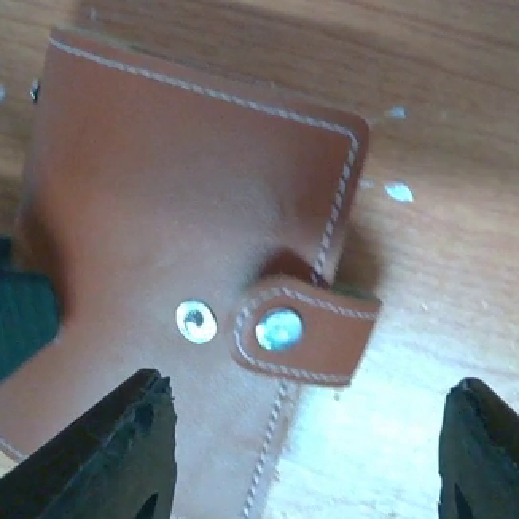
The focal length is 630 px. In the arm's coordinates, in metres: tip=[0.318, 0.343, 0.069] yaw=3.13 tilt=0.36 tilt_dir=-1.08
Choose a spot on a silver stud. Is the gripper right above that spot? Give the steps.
Silver stud: pixel (279, 333)
Going straight down, the gripper lands at: (342, 322)
Gap right in the image ≈ -0.012 m
Gap up in the image ≈ -0.001 m
Image right, in the arm's axes = (cos(yaw), sin(yaw)) = (cos(3.13), sin(3.13)) = (-1.000, 0.012)
Image up, in the arm's axes = (-sin(yaw), cos(yaw)) = (-0.012, -1.000)
Move = gap right × image right + gap up × image up = -0.012 × (-1.000, 0.012) + (-0.001) × (-0.012, -1.000) = (0.012, 0.001) m
Goal = tip + move = (0.318, 0.343) + (0.012, 0.001) = (0.330, 0.344) m
Distance to move = √(0.012² + 0.001²) = 0.012 m
Lined up (within 0.02 m)? 0.012 < 0.02, so yes
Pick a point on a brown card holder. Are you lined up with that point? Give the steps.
Brown card holder: pixel (183, 214)
Going straight down, the gripper lands at: (342, 322)
Gap right in the image ≈ -0.033 m
Gap up in the image ≈ 0.022 m
Image right, in the arm's axes = (cos(yaw), sin(yaw)) = (cos(3.13), sin(3.13)) = (-1.000, 0.012)
Image up, in the arm's axes = (-sin(yaw), cos(yaw)) = (-0.012, -1.000)
Move = gap right × image right + gap up × image up = -0.033 × (-1.000, 0.012) + 0.022 × (-0.012, -1.000) = (0.033, -0.022) m
Goal = tip + move = (0.318, 0.343) + (0.033, -0.022) = (0.351, 0.321) m
Distance to move = √(0.033² + (-0.022)²) = 0.040 m
Lined up (within 0.02 m)? 0.040 ≥ 0.02, so no
